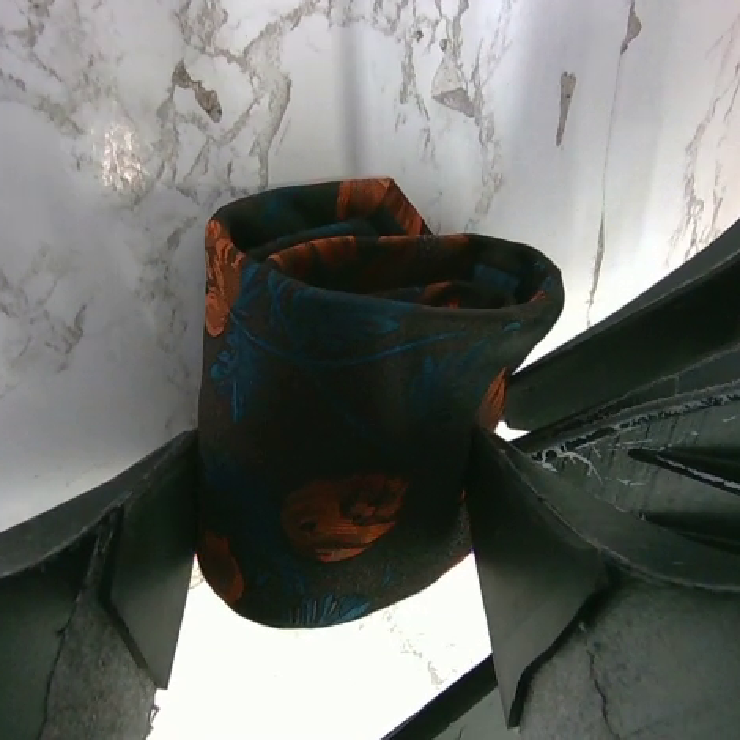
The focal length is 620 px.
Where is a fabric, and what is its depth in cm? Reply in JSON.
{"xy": [367, 337], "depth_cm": 10.2}
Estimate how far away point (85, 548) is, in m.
0.080
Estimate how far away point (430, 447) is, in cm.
12.0
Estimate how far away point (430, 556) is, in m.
0.137
